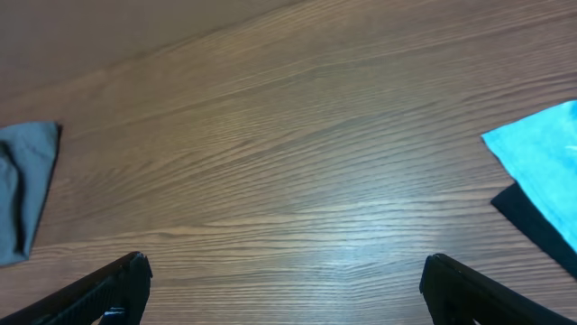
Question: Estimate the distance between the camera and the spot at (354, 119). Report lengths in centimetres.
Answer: 41.2 cm

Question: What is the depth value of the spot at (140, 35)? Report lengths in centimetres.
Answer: 56.5 cm

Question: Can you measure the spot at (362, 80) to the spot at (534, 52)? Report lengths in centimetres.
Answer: 21.2 cm

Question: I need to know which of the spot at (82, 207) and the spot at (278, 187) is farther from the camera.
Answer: The spot at (82, 207)

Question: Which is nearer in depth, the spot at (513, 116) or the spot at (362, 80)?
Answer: The spot at (513, 116)

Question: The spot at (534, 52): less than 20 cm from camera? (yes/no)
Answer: No

